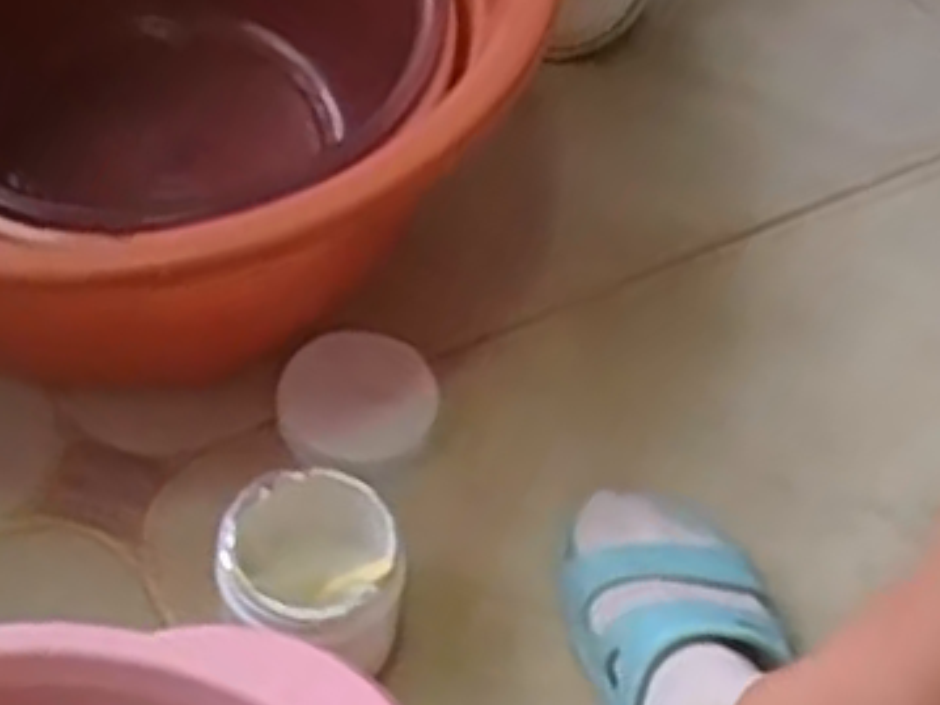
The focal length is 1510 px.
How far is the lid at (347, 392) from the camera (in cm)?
80.8
